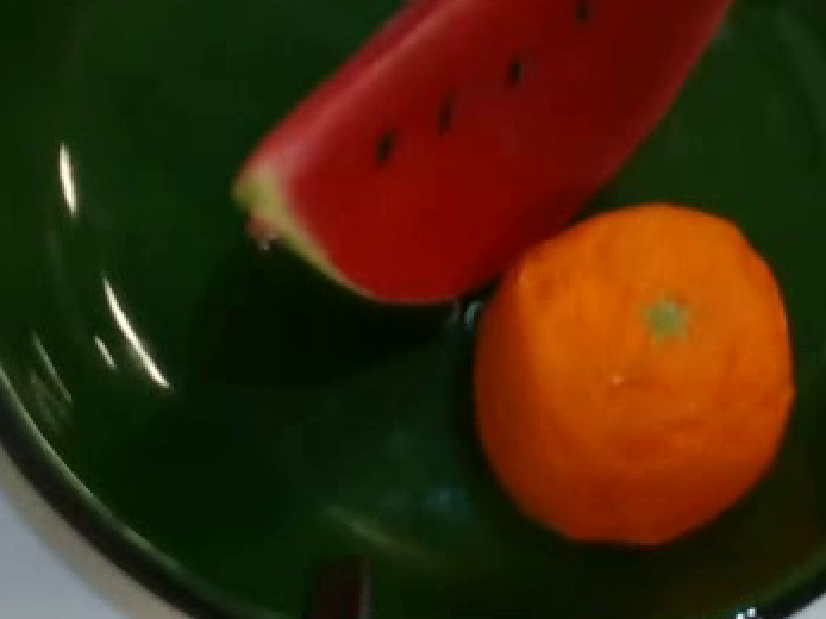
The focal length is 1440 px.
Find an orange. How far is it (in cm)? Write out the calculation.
Pixel: (636, 351)
Opposite edges: (633, 208), (633, 544)
Apparent size = 544 - 208 = 336 px
Actual size: about 6.4 cm
Depth = focal length * actual size / apparent size = 1440 * 6.4 / 336 = 27.4 cm
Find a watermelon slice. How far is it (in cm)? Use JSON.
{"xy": [520, 77], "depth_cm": 26.3}
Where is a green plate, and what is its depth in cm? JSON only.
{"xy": [234, 422], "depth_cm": 30.0}
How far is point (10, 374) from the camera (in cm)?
27.4
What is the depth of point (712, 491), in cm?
26.3
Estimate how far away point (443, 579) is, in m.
0.290
